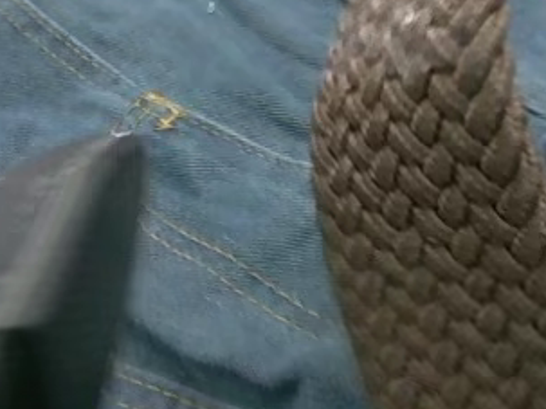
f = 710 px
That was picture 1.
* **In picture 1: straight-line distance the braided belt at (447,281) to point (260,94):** 16.8 cm
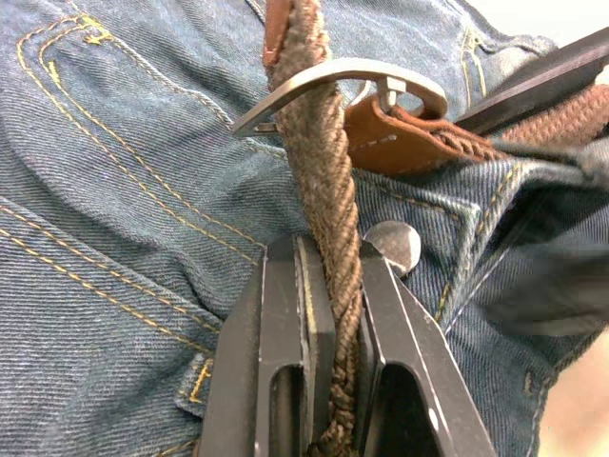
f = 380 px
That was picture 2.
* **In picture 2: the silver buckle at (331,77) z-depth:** 6.4 cm
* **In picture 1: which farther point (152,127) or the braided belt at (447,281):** point (152,127)
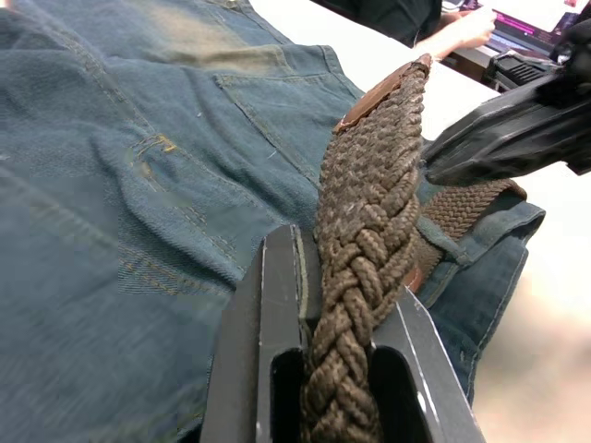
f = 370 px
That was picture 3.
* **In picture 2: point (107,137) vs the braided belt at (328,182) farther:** point (107,137)
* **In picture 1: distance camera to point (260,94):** 24.0 cm
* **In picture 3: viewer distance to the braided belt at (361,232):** 6.4 cm
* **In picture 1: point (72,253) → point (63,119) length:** 19.0 cm
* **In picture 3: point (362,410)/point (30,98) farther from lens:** point (30,98)
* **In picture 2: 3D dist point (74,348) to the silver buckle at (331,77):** 8.0 cm
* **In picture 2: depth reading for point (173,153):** 11.6 cm
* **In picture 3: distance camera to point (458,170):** 16.0 cm
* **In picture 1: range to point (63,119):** 24.6 cm
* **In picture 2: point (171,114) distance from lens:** 11.9 cm
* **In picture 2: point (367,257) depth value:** 7.3 cm
